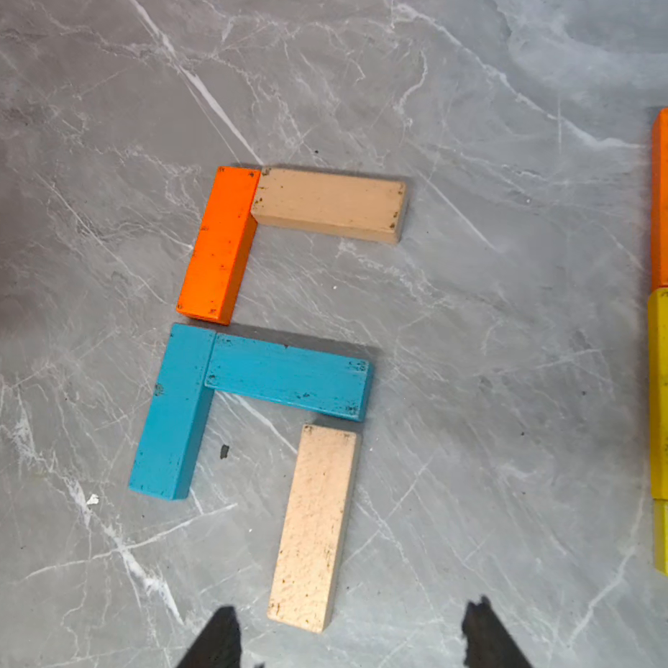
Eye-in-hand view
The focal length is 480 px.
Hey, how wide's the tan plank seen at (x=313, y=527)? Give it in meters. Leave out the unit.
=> 0.030
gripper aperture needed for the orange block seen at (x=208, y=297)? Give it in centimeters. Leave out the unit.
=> 3.3
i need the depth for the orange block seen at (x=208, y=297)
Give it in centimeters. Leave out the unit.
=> 28.0
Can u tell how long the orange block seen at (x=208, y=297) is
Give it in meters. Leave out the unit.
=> 0.089
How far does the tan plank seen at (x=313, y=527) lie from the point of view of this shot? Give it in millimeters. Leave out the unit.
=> 239
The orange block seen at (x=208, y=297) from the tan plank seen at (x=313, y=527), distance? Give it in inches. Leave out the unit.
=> 5.3
